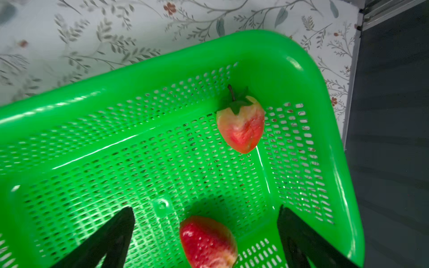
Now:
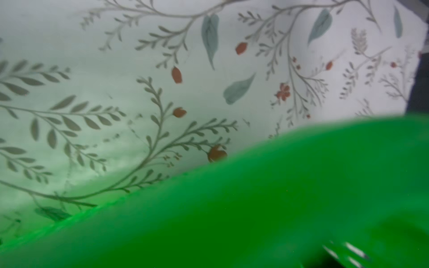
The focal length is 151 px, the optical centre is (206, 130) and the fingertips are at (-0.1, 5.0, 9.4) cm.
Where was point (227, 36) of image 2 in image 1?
[229, 28]
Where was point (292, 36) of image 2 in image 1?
[264, 24]
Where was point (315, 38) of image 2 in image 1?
[279, 24]
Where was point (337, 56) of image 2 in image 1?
[294, 32]
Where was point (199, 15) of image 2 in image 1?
[214, 20]
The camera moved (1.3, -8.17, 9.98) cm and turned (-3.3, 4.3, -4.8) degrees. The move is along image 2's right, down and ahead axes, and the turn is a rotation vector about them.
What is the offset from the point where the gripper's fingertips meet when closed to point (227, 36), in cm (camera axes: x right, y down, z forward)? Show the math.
Same point in image 1: (229, 28)
Lens distortion: small, but non-square pixels can throw off triangulation
Depth by eye ≈ 10.9 cm
Right of the camera ≈ 1.5 cm
Down from the camera ≈ -6.3 cm
From the fingertips = (right, down, depth) − fingertips = (1.5, -6.3, 10.9) − (-0.1, 5.0, 9.4) = (1.6, -11.3, 1.5) cm
Would closing now pinch that exact spot? no
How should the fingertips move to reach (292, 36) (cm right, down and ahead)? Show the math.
Same point in image 1: (264, 24)
Lens distortion: small
With the camera's turn undone = (264, 24) rotated by (3.3, -4.3, 4.8) degrees = (263, 19)
Shift in x = 263 − 292 = -29 px
Pixels from centre = 263 − 206 = 57 px
Depth = (focal length × move right − pixels from centre × move ahead) ÷ shift = (151 × 1.3 − 57 × 9.98) ÷ (-29) = (196.3 − 568.86) ÷ (-29) = -372.56 ÷ (-29) = 12.8 cm
Right of the camera ≈ 7.3 cm
Down from the camera ≈ -7.4 cm
From the fingertips = (right, down, depth) − fingertips = (7.3, -7.4, 12.8) − (-0.1, 5.0, 9.4) = (7.4, -12.4, 3.4) cm
Would closing now pinch that exact spot? no
